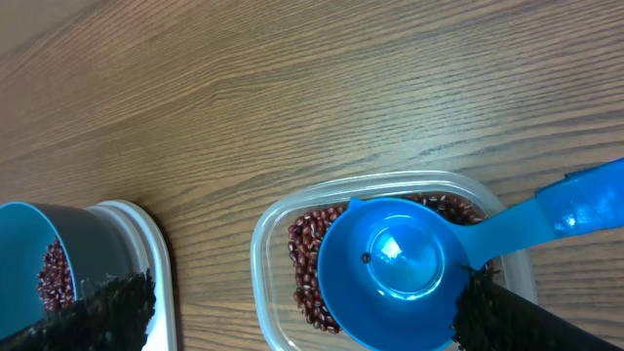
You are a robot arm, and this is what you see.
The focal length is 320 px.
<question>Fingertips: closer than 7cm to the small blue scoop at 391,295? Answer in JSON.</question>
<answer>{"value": false}</answer>
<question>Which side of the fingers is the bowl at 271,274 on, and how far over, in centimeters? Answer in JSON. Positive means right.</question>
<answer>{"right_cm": -2.6}</answer>
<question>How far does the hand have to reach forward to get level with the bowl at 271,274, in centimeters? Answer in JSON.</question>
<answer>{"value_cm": 9.6}</answer>
